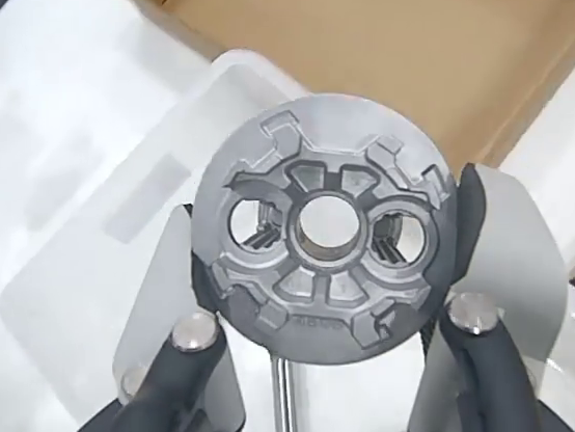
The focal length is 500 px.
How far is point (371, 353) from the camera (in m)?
0.11
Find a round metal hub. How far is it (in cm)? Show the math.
Location: (322, 216)
Edges: (323, 96), (323, 362)
Size in the image = 362 − 96 = 266 px
True size ≈ 5.8 cm
Distance from the camera = focal length × true size / size in the image = 500 × 5.8 / 266 = 10.9 cm
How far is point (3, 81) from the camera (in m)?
0.44
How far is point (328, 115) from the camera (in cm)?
11.2
